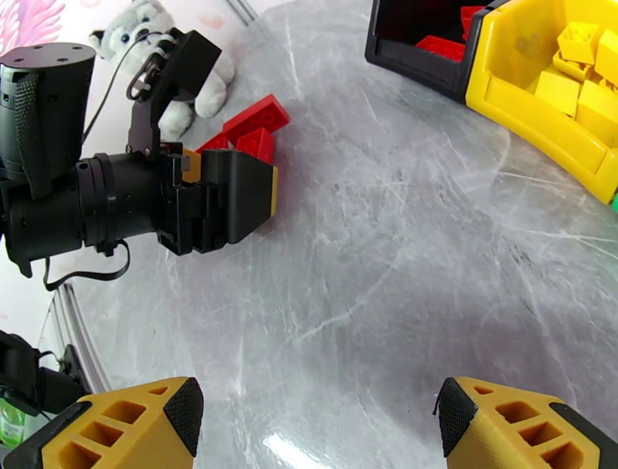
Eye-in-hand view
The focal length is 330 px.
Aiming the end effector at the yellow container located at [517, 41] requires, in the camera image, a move up.
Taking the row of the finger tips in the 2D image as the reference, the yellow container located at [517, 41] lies above it.
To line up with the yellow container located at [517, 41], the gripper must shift right.
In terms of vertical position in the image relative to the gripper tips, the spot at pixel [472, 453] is further down.
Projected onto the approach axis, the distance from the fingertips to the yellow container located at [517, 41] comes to 149 millimetres.
